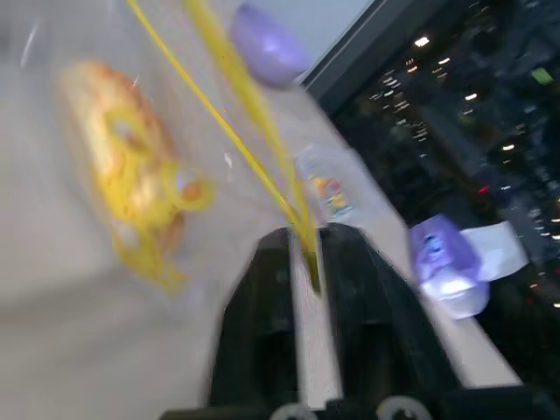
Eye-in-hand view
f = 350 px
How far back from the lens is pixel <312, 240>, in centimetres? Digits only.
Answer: 9.2
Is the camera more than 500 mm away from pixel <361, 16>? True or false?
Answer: True.
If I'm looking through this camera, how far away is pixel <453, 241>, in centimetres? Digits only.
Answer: 43.5
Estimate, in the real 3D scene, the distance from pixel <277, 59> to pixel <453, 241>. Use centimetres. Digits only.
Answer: 32.0
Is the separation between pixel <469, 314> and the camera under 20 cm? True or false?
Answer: False.
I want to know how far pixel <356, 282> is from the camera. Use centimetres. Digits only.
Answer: 7.1
